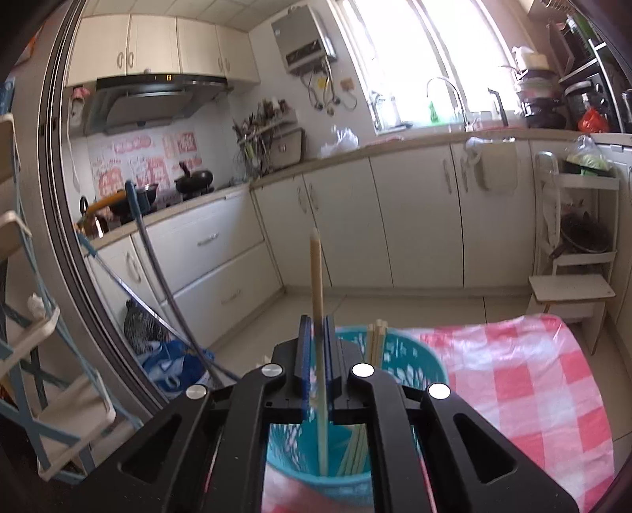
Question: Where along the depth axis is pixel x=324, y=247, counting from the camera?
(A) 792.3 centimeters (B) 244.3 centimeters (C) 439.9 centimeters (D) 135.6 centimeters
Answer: D

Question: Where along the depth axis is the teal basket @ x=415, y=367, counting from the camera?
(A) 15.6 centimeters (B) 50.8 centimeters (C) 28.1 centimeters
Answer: A

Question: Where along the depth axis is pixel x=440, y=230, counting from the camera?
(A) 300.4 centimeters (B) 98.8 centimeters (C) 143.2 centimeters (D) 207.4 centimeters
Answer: B

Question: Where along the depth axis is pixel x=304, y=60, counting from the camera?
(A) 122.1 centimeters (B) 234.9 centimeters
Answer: A

